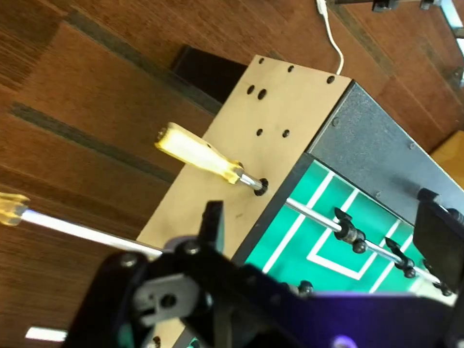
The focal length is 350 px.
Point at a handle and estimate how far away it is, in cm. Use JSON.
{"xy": [179, 143], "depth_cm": 43.2}
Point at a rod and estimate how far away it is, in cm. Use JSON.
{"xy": [293, 204], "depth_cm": 56.2}
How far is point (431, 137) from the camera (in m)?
2.033
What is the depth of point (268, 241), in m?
0.583
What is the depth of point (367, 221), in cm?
74.5
